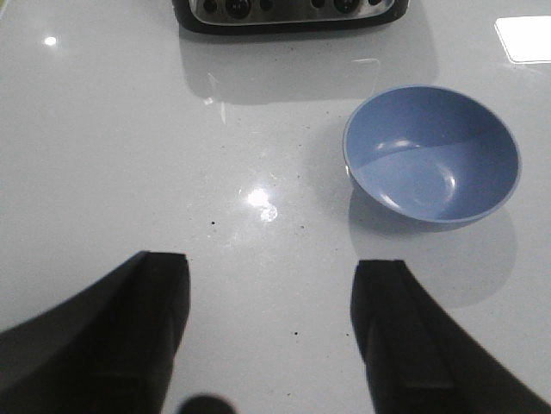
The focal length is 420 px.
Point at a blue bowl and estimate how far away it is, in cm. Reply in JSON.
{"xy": [432, 153], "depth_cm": 38.9}
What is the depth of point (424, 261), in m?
0.343
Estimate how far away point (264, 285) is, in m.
0.337
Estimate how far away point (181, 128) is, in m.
0.427
